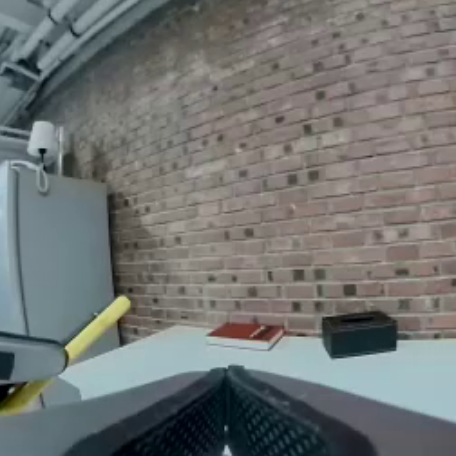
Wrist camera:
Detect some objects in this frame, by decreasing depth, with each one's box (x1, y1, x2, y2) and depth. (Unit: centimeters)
1. red book: [206, 322, 284, 351], 91.7 cm
2. black box: [322, 311, 398, 358], 70.0 cm

